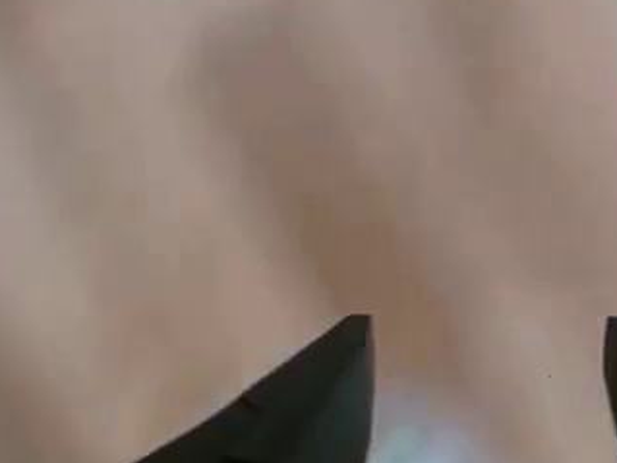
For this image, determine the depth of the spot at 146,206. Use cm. 18.9 cm.
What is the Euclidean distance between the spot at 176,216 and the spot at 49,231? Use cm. 3.9 cm.
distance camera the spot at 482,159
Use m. 0.160 m.
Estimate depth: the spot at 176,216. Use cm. 18.7 cm.
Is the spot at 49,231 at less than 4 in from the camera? No.
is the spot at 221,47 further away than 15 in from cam No.
